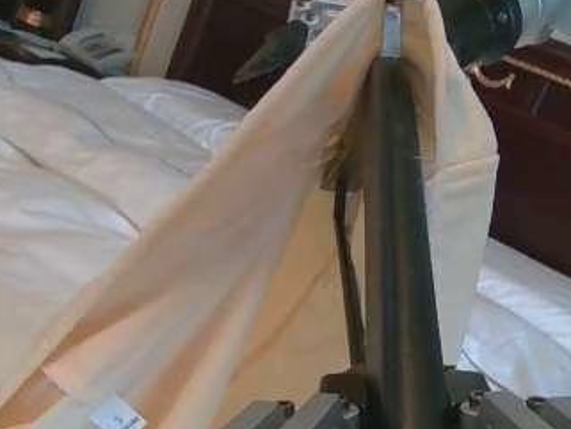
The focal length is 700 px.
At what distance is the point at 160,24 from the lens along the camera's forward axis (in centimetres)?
252.4

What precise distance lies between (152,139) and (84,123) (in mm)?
151

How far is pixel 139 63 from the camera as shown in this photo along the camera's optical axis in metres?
2.575

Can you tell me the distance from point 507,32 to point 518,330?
73.4cm

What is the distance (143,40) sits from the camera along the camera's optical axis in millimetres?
2567

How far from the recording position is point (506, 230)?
1798 mm

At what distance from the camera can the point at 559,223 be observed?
1717mm

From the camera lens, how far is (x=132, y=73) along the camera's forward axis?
2.581m

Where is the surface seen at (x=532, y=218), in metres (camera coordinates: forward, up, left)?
(1.755, -0.009, -0.641)

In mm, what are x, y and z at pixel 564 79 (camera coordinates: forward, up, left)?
(1709, 343, -707)

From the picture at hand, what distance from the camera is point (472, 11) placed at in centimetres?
45.8

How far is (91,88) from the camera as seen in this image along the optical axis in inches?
67.39

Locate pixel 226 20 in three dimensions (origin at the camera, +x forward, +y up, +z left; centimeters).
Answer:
(231.6, 62.9, 18.3)

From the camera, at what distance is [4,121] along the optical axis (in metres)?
1.298
